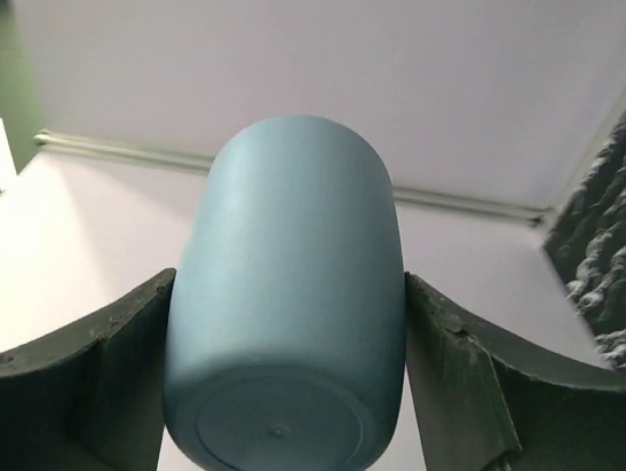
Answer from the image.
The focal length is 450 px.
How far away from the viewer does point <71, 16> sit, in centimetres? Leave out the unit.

69.0

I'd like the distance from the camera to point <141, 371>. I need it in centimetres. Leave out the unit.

10.2

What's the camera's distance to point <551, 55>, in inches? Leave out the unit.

27.3

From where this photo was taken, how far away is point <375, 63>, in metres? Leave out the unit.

0.716

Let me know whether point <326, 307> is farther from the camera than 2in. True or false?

True

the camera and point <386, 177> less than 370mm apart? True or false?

True

